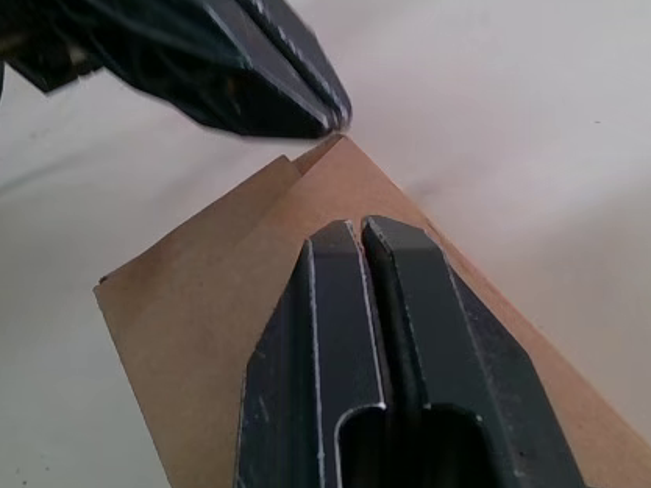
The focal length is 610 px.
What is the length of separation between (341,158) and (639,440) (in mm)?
73

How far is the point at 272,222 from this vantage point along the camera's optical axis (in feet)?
0.399

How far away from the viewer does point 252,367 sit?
6.8 centimetres

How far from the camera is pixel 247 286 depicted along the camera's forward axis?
118 millimetres

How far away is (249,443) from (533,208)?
0.505ft

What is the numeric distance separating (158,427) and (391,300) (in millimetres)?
61

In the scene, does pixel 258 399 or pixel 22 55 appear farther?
pixel 22 55

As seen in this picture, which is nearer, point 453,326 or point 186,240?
point 453,326

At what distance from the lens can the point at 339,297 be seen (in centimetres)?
7.0

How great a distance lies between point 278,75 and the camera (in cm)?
10.6

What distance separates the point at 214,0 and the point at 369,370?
2.95 inches

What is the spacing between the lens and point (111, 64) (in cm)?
12.1

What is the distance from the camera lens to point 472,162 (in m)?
0.210

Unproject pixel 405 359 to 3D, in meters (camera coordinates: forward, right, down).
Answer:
(0.065, 0.008, 0.012)

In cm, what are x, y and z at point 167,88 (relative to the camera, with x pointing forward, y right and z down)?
(11.7, -3.1, -3.0)

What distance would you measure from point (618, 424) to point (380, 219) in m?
0.049

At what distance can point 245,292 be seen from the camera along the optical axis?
0.386ft

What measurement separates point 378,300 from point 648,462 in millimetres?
48

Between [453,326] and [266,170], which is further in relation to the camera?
[266,170]

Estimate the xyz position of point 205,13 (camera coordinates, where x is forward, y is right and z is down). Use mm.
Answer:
(104, -21, -40)

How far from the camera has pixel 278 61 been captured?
108mm
